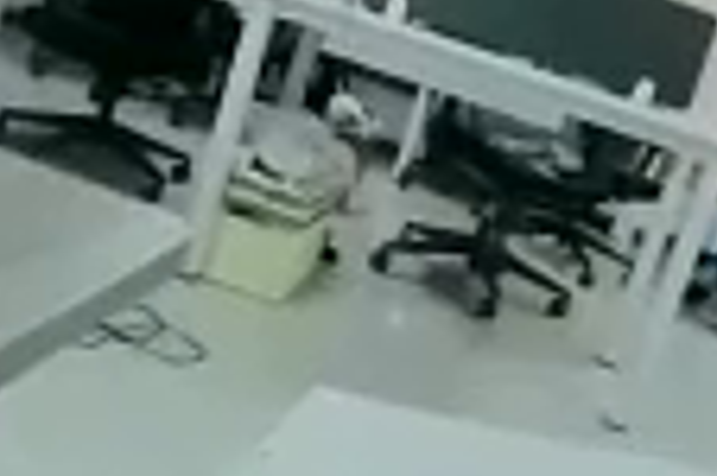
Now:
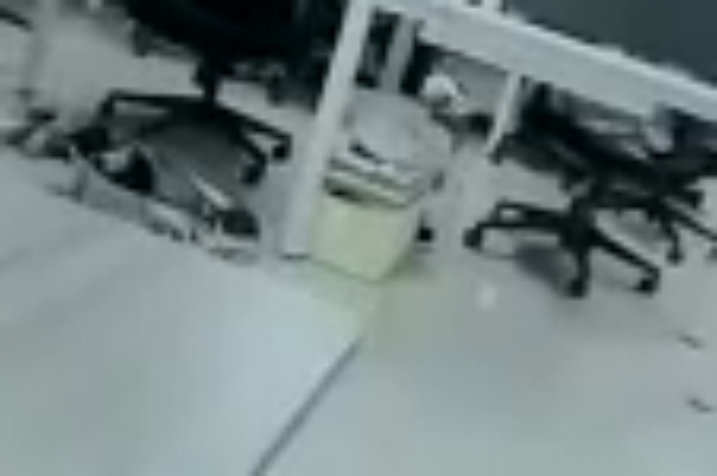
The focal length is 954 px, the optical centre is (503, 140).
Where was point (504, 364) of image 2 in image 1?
[413, 385]
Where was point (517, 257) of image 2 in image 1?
[424, 278]
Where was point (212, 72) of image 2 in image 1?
[108, 90]
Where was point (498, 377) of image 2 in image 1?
[407, 397]
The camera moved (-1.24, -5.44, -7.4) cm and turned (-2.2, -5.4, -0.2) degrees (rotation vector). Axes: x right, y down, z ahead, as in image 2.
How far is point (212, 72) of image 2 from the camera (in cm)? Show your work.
Same point in image 1: (108, 90)
Lens distortion: too large to triangulate
Depth by eye ≈ 300.7 cm
